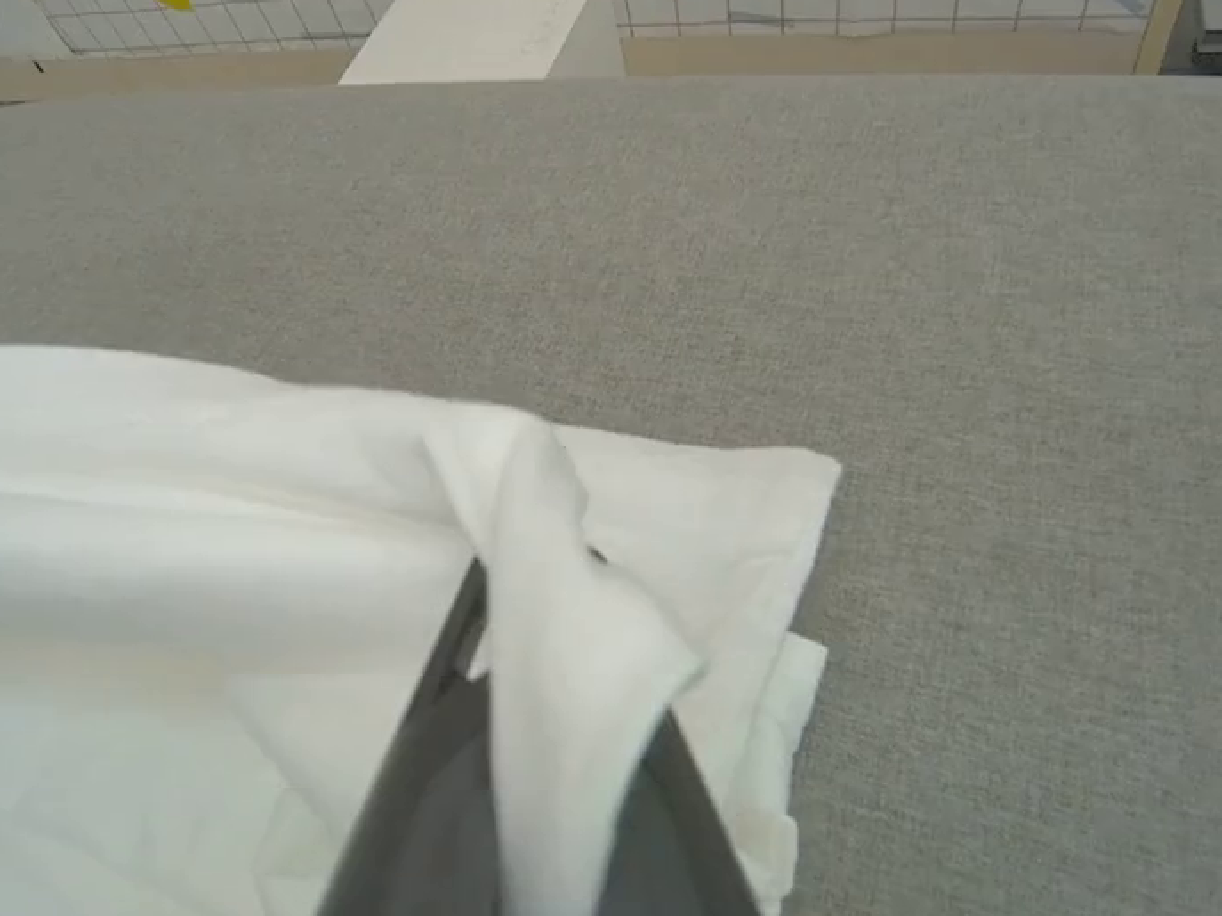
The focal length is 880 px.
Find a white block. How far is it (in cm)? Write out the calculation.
Position in the image: (474, 24)
Edge pixels: (374, 28), (618, 21)
Size in pixels = √((618 − 374)² + (28 − 21)²) = 244 px
Actual size ≈ 24.5 cm
Depth = focal length × actual size ÷ size in pixels = 880 × 24.5 ÷ 244 = 88.4 cm
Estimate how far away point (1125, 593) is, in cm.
19.3
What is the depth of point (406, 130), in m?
0.378
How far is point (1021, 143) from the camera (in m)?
0.278
